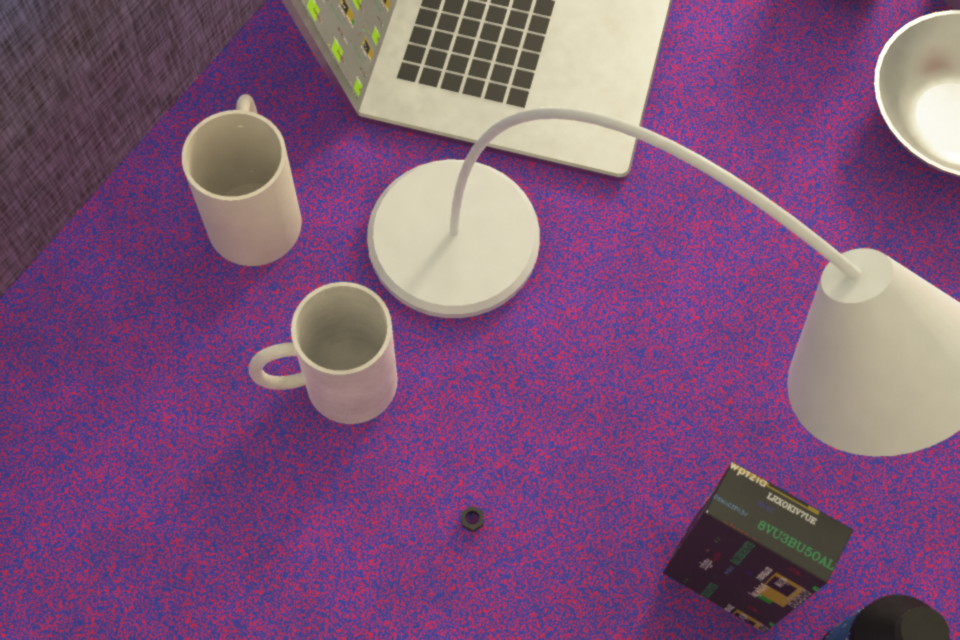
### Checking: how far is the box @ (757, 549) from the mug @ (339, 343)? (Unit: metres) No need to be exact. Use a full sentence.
The real-world distance between the box @ (757, 549) and the mug @ (339, 343) is approximately 0.37 m.

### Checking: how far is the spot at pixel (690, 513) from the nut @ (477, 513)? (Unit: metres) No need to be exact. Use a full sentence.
The real-world distance between the spot at pixel (690, 513) and the nut @ (477, 513) is approximately 0.16 m.

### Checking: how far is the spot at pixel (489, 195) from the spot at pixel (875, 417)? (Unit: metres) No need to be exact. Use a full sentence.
The real-world distance between the spot at pixel (489, 195) and the spot at pixel (875, 417) is approximately 0.41 m.

